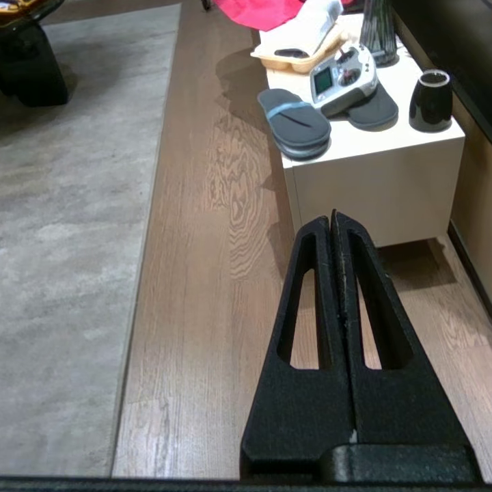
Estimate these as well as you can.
[request] Scanning the image column by column from left to right, which do you reach first, the black cup or the white remote controller?
[reply] The white remote controller.
[request] Splitting the photo down the middle, which half would be wrong to throw away if the white remote controller is needed, left or right?
[reply] Right.
[request] Suppose someone pokes the black cup so it slides right in the picture; does it go toward the centre or away from the centre of the frame?
[reply] Away from the centre.
